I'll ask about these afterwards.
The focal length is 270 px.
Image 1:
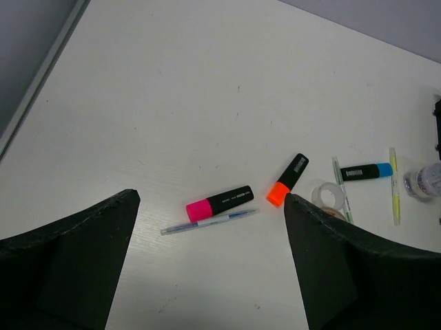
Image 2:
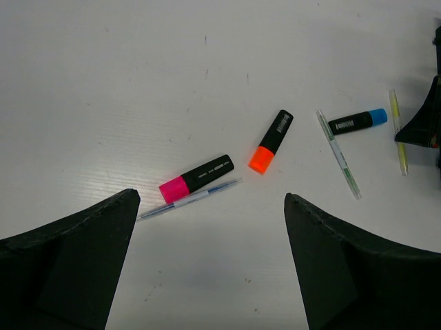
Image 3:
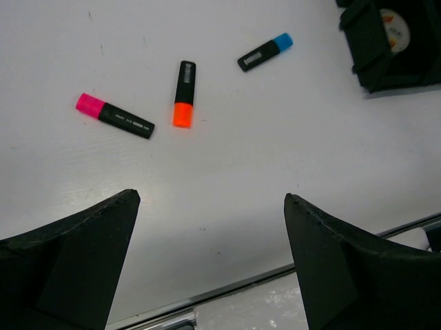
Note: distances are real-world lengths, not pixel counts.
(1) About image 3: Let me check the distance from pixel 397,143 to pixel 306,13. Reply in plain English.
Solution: Estimated: 290 mm.
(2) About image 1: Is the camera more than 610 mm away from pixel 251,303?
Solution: no
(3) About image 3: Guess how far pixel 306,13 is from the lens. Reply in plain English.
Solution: Looks like 492 mm.
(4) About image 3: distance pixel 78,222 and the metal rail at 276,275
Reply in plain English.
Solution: Roughly 353 mm.
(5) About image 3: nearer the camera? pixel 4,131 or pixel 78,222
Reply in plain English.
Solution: It looks like pixel 78,222 is nearer.
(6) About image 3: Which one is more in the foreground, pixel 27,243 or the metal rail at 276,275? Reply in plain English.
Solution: Looks like pixel 27,243.
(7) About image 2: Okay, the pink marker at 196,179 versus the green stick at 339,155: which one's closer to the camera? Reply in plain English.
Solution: The pink marker is the nearer one.
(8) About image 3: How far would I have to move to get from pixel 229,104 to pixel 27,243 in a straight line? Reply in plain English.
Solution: It's about 375 mm.
